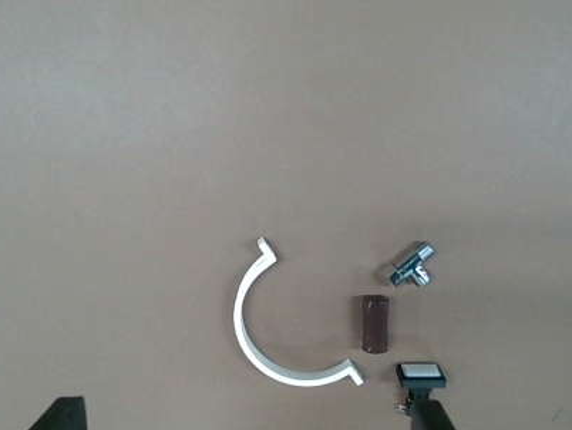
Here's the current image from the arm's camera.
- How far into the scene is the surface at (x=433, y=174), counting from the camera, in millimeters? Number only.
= 615
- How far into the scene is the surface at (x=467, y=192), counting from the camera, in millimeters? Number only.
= 618
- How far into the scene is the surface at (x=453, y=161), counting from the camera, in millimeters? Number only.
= 613
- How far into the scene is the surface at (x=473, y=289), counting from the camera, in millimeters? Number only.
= 632
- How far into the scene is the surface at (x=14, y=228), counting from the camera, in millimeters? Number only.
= 616
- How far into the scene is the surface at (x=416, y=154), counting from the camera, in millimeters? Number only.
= 612
